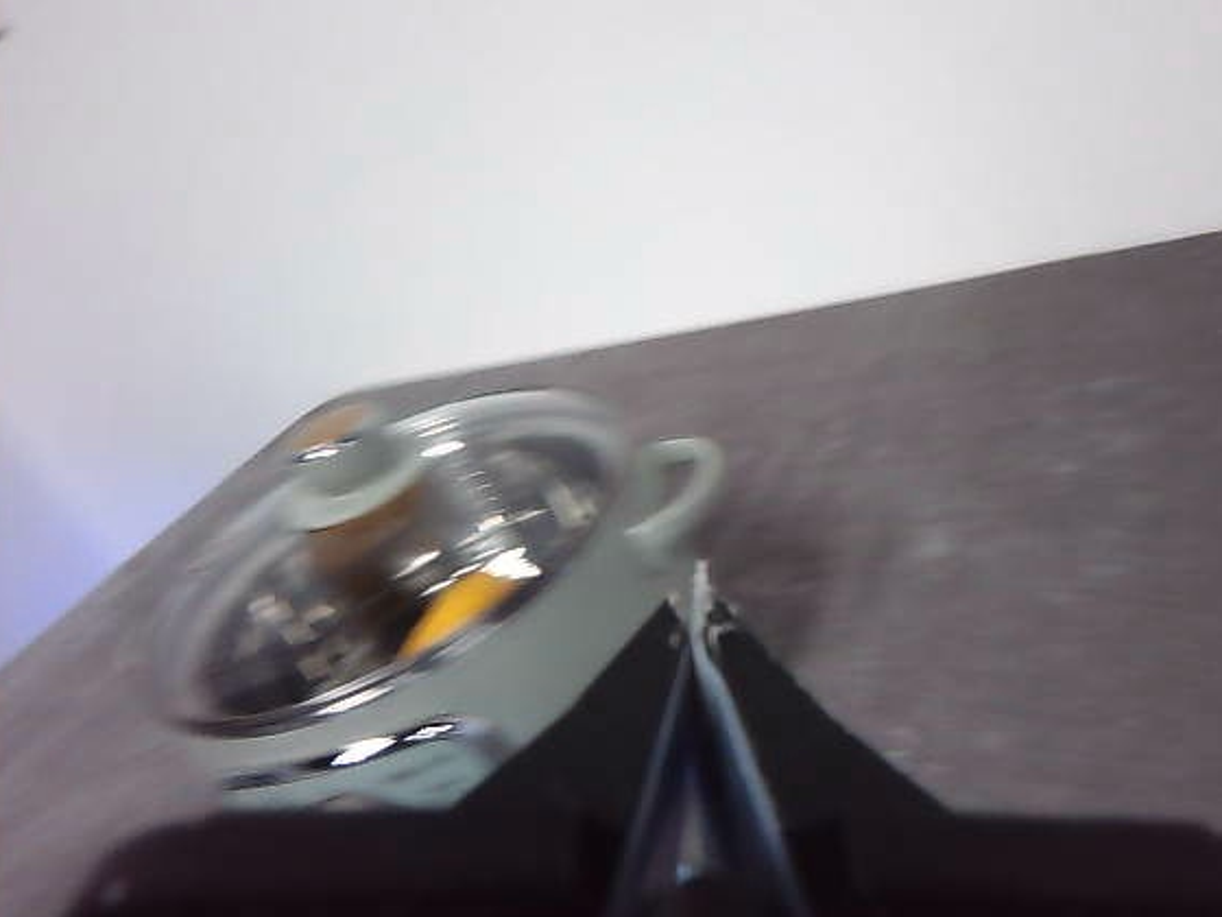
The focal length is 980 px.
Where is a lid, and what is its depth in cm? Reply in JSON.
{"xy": [402, 533], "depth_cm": 54.3}
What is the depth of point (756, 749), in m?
0.09
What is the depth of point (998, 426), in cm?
60.2
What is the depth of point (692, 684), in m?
0.11
